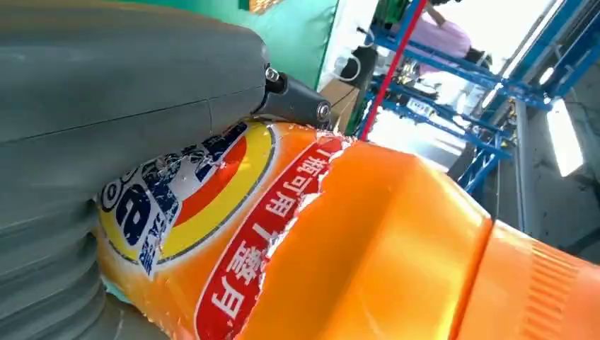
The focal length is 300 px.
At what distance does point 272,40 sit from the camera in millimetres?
599
